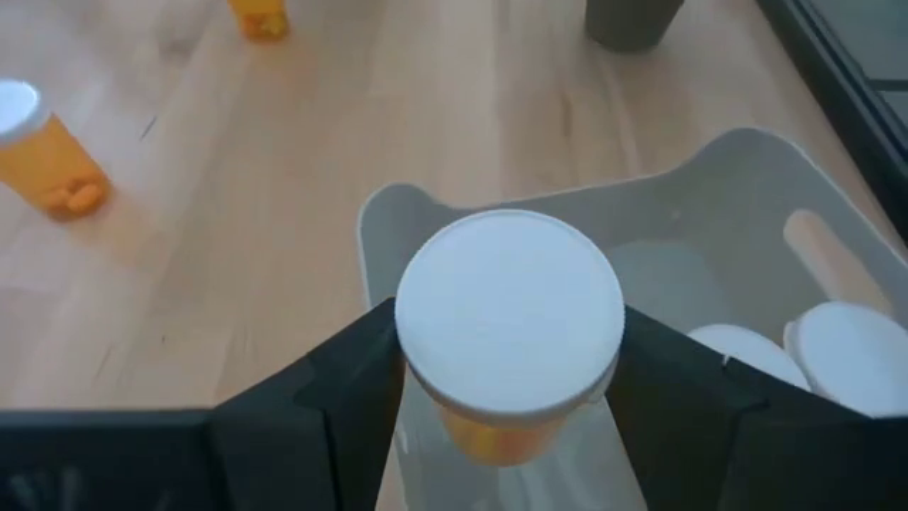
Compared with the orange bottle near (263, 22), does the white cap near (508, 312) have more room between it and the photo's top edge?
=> yes
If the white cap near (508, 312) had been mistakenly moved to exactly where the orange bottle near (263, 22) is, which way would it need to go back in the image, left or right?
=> right
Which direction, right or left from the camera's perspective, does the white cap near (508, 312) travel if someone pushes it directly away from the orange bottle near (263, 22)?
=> right
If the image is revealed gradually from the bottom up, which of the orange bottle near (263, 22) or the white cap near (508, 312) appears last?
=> the orange bottle
